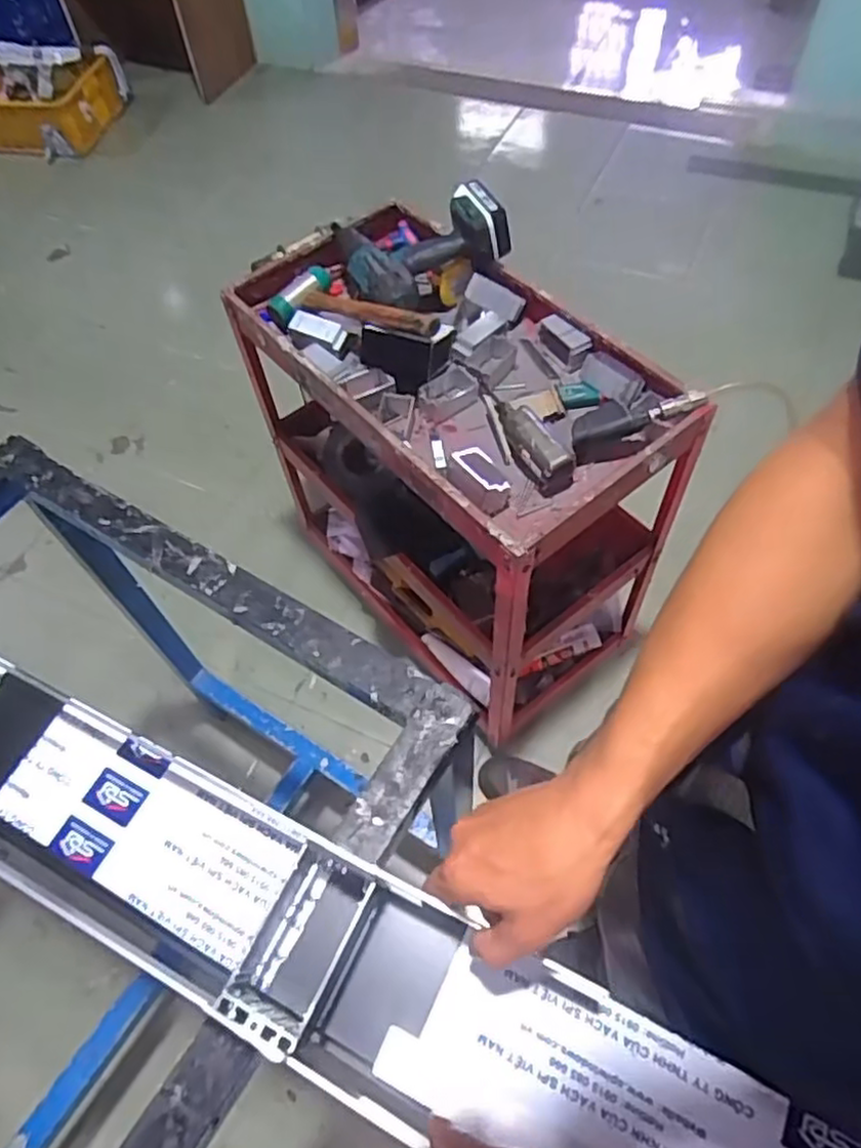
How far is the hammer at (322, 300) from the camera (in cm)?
101.6
